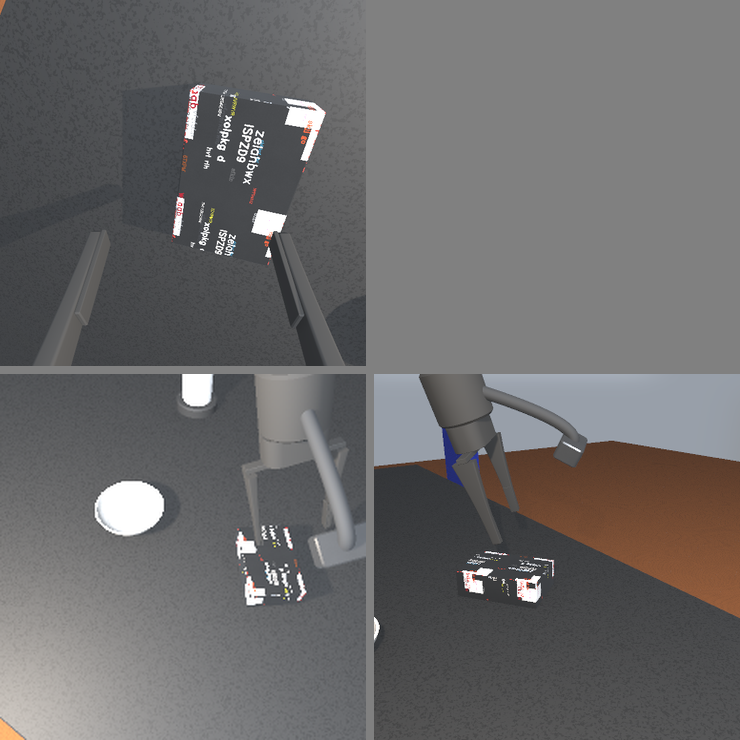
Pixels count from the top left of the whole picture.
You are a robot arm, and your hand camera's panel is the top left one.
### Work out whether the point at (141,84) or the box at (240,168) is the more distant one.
The point at (141,84) is the more distant one.

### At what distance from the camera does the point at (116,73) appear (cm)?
The point at (116,73) sits about 19.3 cm away.

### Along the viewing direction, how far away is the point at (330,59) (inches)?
The point at (330,59) sits about 6.2 in away.

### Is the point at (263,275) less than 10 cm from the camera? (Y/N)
N

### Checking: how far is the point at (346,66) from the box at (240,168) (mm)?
My estimate is 91 mm.

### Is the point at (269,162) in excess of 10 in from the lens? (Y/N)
N

